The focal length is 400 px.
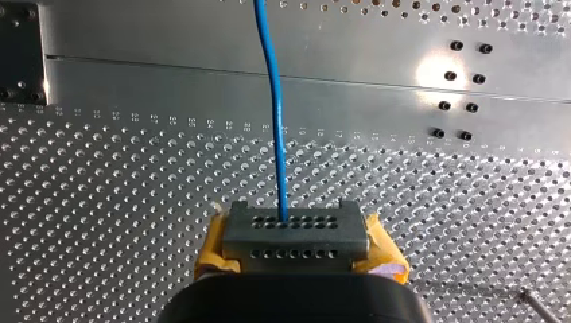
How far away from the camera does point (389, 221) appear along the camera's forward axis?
1.554 feet

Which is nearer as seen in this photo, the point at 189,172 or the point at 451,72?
the point at 451,72

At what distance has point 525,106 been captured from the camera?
43.3 cm

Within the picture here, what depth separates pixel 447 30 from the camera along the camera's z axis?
1.341 ft

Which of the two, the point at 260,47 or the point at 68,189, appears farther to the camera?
the point at 68,189

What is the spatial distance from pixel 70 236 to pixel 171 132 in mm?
180

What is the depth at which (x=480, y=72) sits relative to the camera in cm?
42.2

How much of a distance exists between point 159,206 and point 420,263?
1.039ft

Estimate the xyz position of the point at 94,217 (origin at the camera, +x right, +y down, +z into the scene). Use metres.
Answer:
(-0.222, 0.051, 0.469)

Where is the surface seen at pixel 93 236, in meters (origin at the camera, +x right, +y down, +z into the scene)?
(-0.227, 0.074, 0.477)

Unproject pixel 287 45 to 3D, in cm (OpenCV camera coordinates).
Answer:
(0.0, -13.0, 41.2)

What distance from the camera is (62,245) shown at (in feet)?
1.58

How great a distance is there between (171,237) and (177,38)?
224mm

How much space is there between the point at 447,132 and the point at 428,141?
0.02m

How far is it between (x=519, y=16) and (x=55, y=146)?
0.50 metres

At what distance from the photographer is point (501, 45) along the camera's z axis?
1.357 feet

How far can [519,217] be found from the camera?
18.62 inches

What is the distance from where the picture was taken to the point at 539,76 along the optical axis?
42.3 cm

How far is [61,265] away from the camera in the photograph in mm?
488

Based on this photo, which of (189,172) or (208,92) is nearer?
(208,92)

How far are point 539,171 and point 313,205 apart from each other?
0.838 ft
